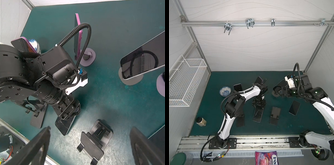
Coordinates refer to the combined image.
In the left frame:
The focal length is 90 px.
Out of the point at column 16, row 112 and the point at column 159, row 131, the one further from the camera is the point at column 16, row 112.
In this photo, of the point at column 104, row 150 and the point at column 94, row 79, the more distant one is the point at column 94, row 79.
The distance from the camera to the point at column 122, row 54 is 37.4 centimeters.
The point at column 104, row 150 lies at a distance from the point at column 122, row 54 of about 34.6 centimeters.
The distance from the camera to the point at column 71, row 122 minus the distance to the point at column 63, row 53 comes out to 21.2 centimeters.
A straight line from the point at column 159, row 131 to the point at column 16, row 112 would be 64.3 centimeters long.
